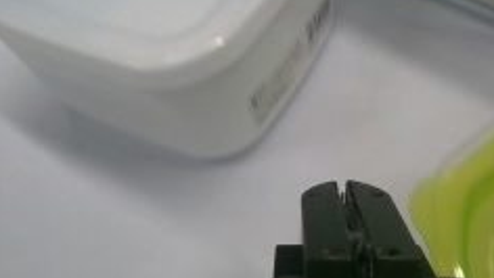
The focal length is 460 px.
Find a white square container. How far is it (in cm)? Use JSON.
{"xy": [166, 32], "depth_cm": 14.3}
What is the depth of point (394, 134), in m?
0.19
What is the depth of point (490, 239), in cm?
16.2
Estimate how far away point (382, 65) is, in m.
0.21
